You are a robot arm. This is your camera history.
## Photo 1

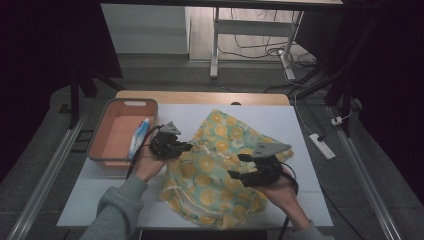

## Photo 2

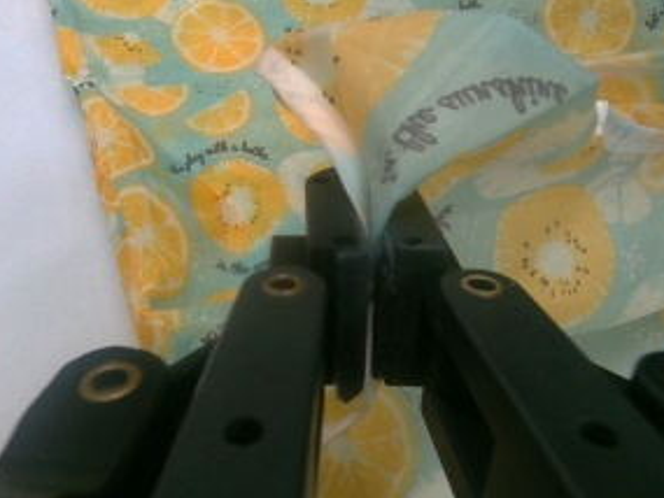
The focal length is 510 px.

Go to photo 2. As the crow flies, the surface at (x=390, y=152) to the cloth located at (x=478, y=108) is 0.022 meters.
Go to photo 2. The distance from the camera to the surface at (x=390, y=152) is 0.106 meters.
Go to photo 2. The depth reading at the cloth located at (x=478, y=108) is 0.108 meters.
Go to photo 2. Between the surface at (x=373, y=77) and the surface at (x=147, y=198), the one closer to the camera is the surface at (x=373, y=77).
